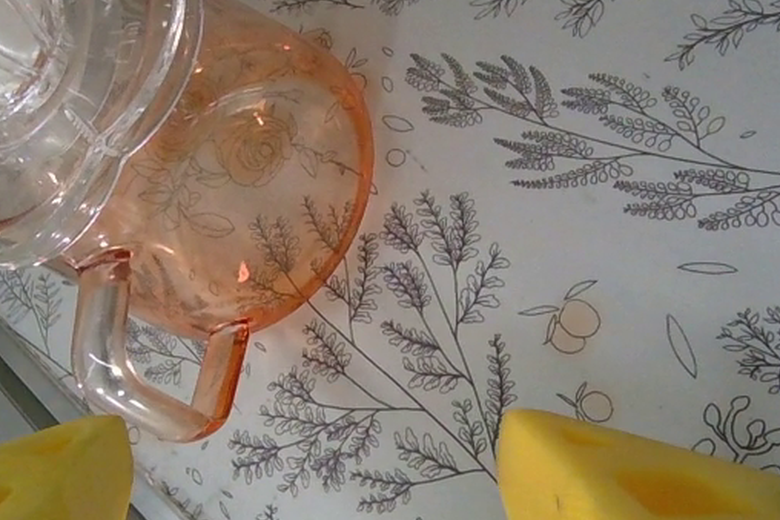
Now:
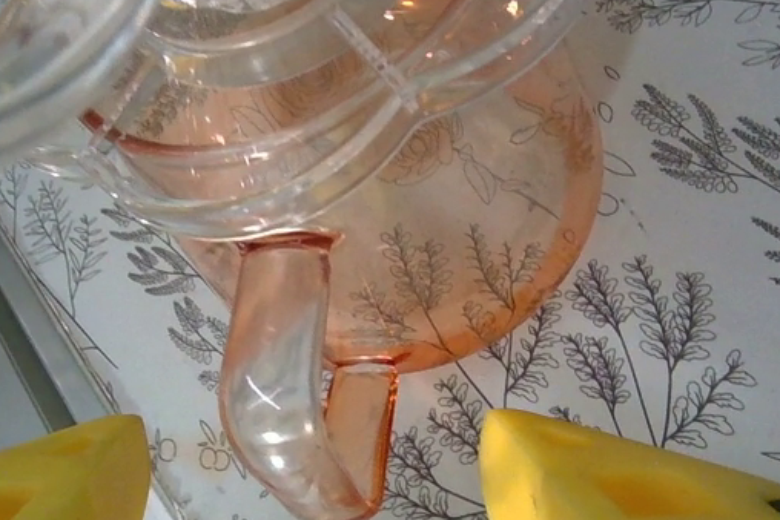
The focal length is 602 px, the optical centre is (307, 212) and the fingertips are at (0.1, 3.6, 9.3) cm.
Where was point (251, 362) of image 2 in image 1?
[84, 343]
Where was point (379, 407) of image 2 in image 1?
[226, 355]
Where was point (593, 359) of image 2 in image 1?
[404, 279]
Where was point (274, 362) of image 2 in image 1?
[95, 341]
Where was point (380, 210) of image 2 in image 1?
[244, 208]
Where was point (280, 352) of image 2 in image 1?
[97, 333]
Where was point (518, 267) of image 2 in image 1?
[341, 222]
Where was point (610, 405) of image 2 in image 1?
[419, 309]
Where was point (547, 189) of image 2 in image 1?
[349, 154]
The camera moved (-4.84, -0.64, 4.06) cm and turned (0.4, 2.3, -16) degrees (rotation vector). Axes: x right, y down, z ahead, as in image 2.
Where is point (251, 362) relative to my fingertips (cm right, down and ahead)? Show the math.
Match in image 1: (84, 343)
Lens distortion: small
Without the rotation = (84, 343) rotated by (-0.4, -2.3, 16) degrees = (27, 278)
Disparity in x = 27 - 251 = -224 px
Pixels from centre = 27 - 307 = -280 px
Depth = (focal length · move right - pixels from centre · move ahead) / disparity = (602 · (-4.84) - (-280) · 4.06) / (-224) = (-2913.68 - (-1136.8)) / (-224) = -1776.88 / (-224) = 7.9 cm
Right of the camera = (x - centre x) · depth / focal length = (251 - 307) · 7.9 / 602 = -0.7 cm
Down from the camera = (y - centre y) · depth / focal length = (362 - 212) · 7.9 / 602 = 2.0 cm
From the fingertips = (right, down, depth) - fingertips = (-0.7, 2.0, 7.9) - (0.1, 3.6, 9.3) = (-0.8, -1.6, -1.4) cm
Is that point where the fingertips would close? no
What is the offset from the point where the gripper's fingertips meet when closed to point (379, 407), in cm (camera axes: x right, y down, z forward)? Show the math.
Match in image 1: (226, 355)
Lens distortion: small
Without the rotation = (226, 355) rotated by (-0.4, -2.3, 16) degrees = (164, 329)
Disparity in x = 164 - 379 = -215 px
Pixels from centre = 164 - 307 = -143 px
Depth = (focal length · move right - pixels from centre · move ahead) / disparity = (602 · (-4.84) - (-143) · 4.06) / (-215) = (-2913.68 - (-580.58)) / (-215) = -2333.1 / (-215) = 10.9 cm
Right of the camera = (x - centre x) · depth / focal length = (379 - 307) · 10.9 / 602 = 1.3 cm
Down from the camera = (y - centre y) · depth / focal length = (407 - 212) · 10.9 / 602 = 3.5 cm
From the fingertips = (right, down, depth) - fingertips = (1.3, 3.5, 10.9) - (0.1, 3.6, 9.3) = (1.2, -0.1, 1.6) cm
Is that point where the fingertips would close? maybe
